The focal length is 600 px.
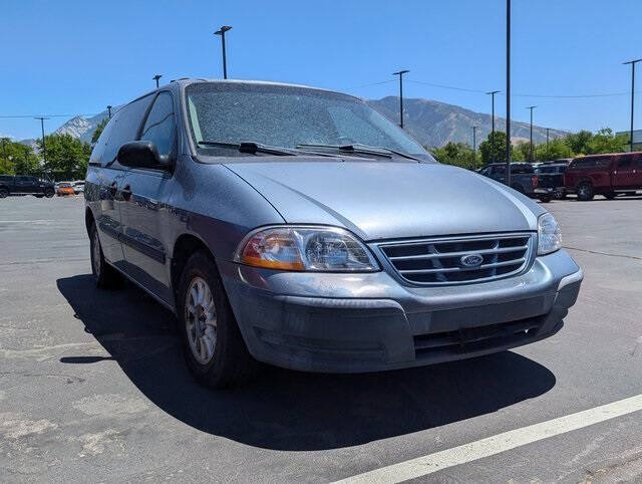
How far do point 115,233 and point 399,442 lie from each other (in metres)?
3.27

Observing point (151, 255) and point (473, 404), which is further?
point (151, 255)

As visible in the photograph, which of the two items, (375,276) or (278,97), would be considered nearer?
(375,276)

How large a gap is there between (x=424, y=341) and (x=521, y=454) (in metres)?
0.65

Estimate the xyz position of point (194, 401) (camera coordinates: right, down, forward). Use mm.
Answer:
(-697, 873, 3301)

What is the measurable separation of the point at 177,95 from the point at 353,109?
1373mm

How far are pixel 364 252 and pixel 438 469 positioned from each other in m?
1.00

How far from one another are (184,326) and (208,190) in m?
0.87

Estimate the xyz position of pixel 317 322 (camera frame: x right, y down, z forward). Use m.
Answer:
(-0.02, 0.36, 2.69)

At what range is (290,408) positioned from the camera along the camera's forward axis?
322cm

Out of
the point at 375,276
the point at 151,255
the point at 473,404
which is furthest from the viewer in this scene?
the point at 151,255

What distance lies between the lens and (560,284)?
3.24 m

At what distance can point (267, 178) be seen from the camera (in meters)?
3.25

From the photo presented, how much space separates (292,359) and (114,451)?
2.98 feet

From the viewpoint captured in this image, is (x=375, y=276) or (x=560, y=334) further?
(x=560, y=334)

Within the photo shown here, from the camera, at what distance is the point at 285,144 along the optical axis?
3.92 metres

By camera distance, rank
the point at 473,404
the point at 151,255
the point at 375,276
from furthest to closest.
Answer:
the point at 151,255 > the point at 473,404 > the point at 375,276

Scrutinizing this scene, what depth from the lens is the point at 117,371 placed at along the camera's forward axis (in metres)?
3.82

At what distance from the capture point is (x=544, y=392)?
3.44 metres

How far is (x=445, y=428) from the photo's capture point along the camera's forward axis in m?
2.98

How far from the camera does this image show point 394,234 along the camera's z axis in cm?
288

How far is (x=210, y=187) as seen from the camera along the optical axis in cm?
332

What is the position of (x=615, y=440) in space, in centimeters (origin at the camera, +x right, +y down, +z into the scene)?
(139, 93, 283)
